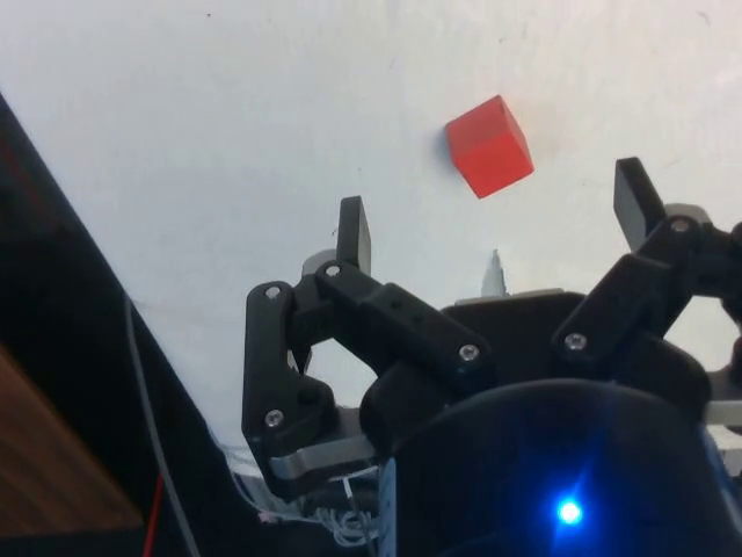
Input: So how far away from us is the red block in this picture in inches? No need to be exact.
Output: 21
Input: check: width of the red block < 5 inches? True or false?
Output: true
